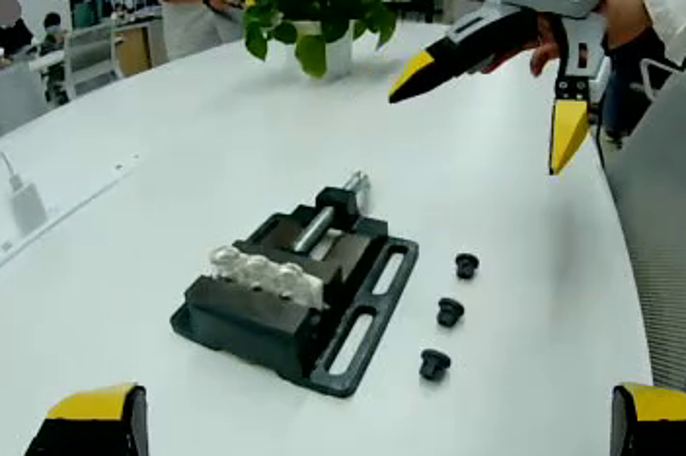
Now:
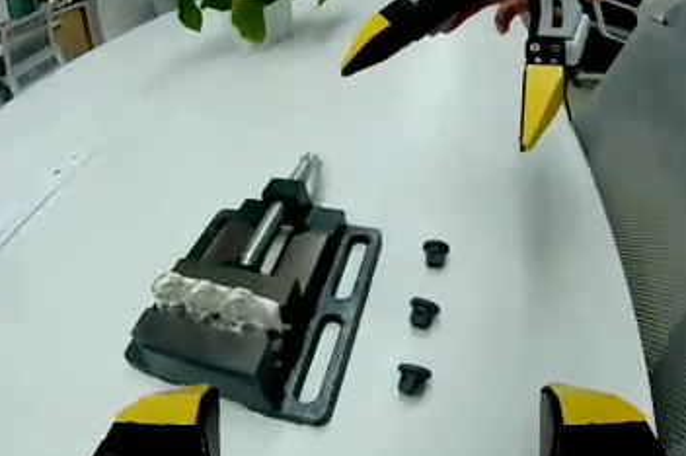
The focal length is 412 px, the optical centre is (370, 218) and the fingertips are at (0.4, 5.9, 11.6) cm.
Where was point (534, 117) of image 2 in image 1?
[561, 146]
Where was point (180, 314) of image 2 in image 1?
[230, 284]
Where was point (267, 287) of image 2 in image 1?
[314, 268]
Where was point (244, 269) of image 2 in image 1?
[295, 254]
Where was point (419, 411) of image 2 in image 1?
[438, 394]
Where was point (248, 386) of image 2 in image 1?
[283, 351]
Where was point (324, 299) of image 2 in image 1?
[362, 293]
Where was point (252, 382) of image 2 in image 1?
[289, 347]
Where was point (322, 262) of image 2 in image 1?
[364, 260]
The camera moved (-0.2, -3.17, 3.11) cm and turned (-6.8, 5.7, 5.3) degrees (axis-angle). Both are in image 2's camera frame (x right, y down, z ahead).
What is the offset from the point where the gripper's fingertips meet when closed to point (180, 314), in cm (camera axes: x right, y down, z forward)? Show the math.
Match in image 1: (230, 284)
Lens distortion: too large to triangulate
Depth ≈ 19.6 cm
Right of the camera ≈ -10.0 cm
Down from the camera ≈ 5.0 cm
Offset = (right, down, depth) - fingertips = (-10.0, 5.0, 19.6) - (0.4, 5.9, 11.6) = (-10.4, -0.9, 8.0) cm
Would the fingertips close on that exact spot? no
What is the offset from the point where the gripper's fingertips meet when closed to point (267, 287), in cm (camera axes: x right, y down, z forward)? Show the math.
Match in image 1: (314, 268)
Lens distortion: small
Corrected for the turn = (314, 268) rotated by (6.8, -5.7, -5.3) degrees = (275, 226)
Parallax in y = 226 - 287 = -61 px
Pixels from centre = 226 - 218 = 8 px
Depth = (focal length × move down - pixels from centre × move ahead) / parallax = (412 × (-3.17) - 8 × 3.11) / (-61) = (-1306.04 - 24.88) / (-61) = -1330.92 / (-61) = 21.8 cm
Right of the camera ≈ -5.6 cm
Down from the camera ≈ 3.7 cm
Offset = (right, down, depth) - fingertips = (-5.6, 3.7, 21.8) - (0.4, 5.9, 11.6) = (-6.0, -2.2, 10.2) cm
Would the fingertips close on that exact spot? no
